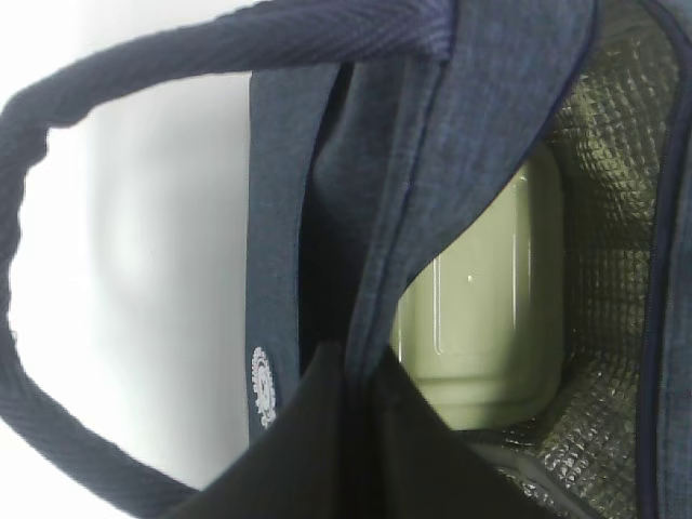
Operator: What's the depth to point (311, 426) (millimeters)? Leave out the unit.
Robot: 83
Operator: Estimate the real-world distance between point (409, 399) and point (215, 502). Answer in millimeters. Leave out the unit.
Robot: 38
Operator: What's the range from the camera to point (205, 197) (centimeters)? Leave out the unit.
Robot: 26.5
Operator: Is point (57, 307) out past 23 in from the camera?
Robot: No
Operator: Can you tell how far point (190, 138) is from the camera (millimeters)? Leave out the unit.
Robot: 262
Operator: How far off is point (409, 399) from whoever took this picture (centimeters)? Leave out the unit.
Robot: 9.1
